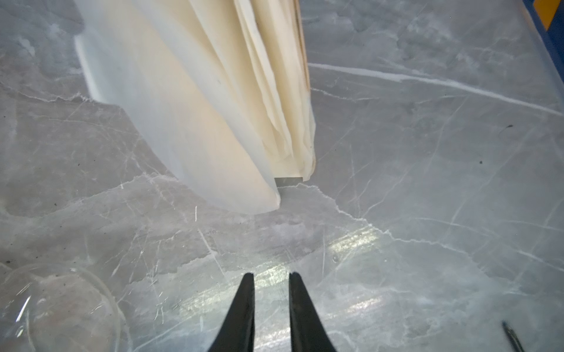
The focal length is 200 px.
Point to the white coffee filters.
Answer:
[213,122]

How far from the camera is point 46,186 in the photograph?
0.18m

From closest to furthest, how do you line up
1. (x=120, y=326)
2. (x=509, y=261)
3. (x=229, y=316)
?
(x=229, y=316), (x=509, y=261), (x=120, y=326)

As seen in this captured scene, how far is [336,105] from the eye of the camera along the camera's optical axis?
0.509 feet

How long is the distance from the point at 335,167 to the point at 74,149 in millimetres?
229

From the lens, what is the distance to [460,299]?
0.469 feet

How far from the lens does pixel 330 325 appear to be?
152 millimetres

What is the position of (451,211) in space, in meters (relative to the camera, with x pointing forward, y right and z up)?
(0.145, 0.130, -0.028)

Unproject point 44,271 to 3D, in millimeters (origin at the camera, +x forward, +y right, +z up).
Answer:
(178, -208, -86)

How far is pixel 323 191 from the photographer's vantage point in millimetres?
154

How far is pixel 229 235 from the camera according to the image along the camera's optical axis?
16.1cm

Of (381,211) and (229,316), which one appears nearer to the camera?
(229,316)

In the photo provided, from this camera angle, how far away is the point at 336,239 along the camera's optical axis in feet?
0.50

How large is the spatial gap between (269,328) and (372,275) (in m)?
0.09

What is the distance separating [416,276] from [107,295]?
9.95 inches

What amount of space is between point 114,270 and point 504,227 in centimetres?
30.7

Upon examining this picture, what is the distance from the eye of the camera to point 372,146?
152 millimetres

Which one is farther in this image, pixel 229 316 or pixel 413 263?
pixel 413 263
